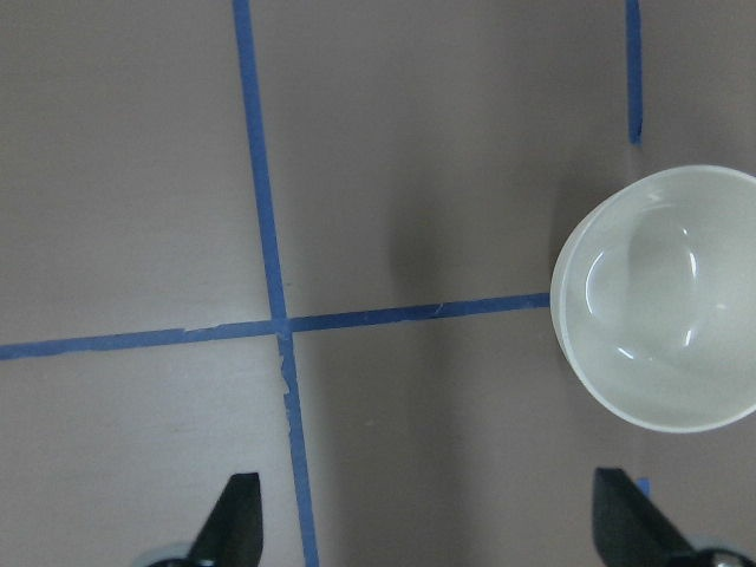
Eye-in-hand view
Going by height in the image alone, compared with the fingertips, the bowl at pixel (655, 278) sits higher.
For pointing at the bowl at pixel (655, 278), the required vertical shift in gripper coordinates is up.
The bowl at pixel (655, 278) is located 28 centimeters from the end effector's fingertips.
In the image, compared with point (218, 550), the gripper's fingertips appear higher.
